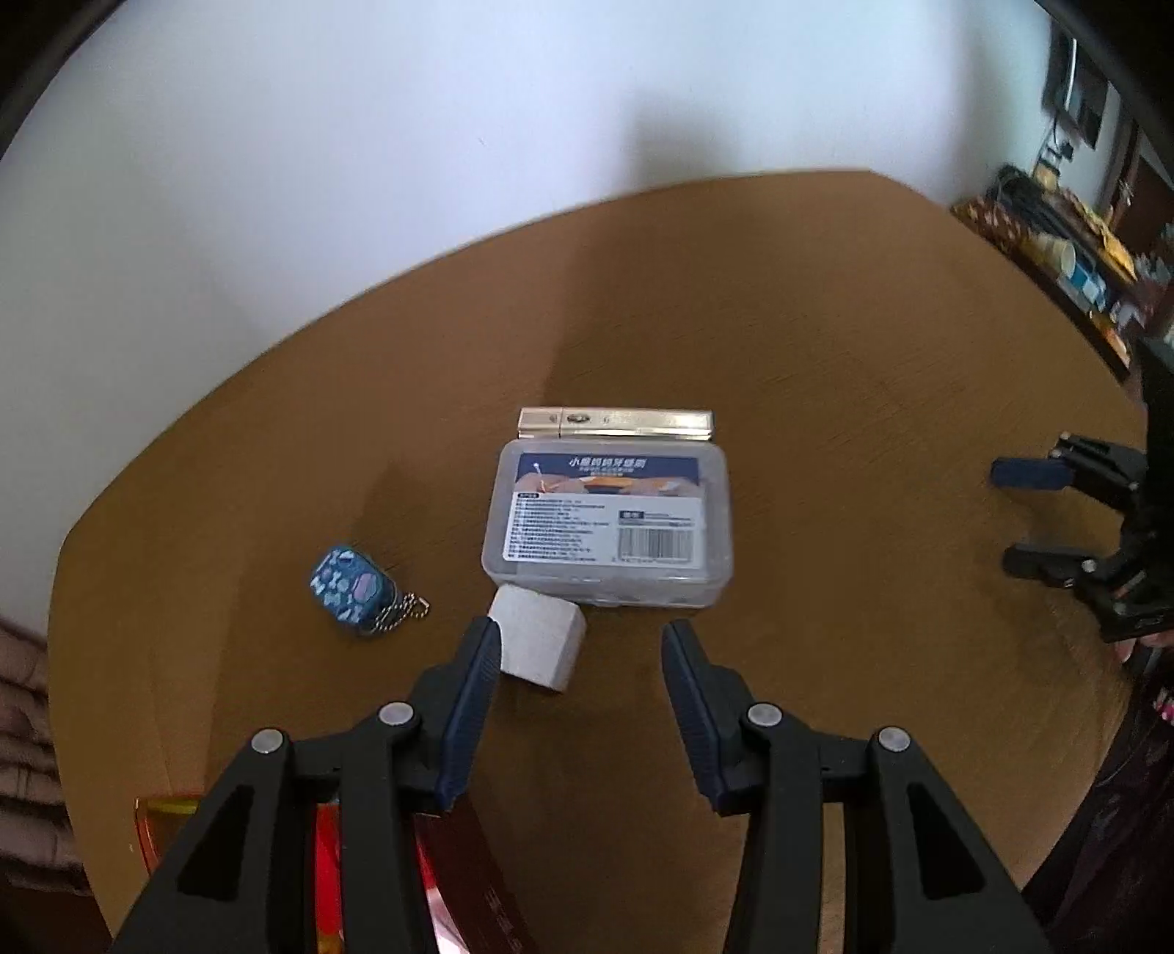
which of the gold bar and the brown round table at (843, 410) does the camera see from farther away
Answer:
The brown round table
Can you estimate how long the blue label is? Round it. Spell it out.
Answer:
Seven centimetres
What distance is there between the white block at (539, 646) and the blue label at (608, 525)? Round it. Spell it out.
Answer:
Five centimetres
